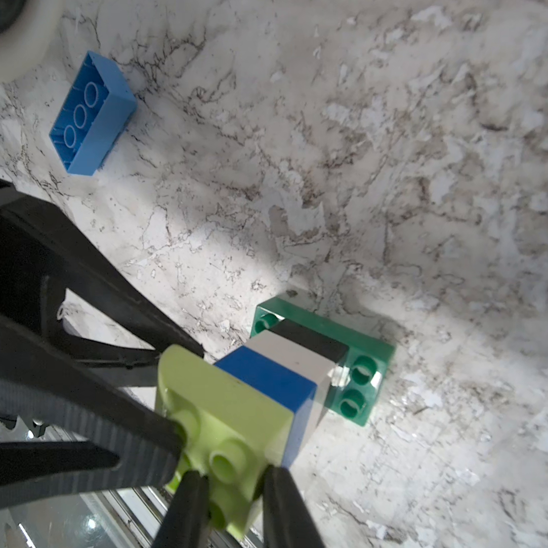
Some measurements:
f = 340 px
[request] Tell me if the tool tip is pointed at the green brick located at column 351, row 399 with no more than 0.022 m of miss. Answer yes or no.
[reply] no
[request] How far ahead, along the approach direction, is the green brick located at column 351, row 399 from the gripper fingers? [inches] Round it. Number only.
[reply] 2
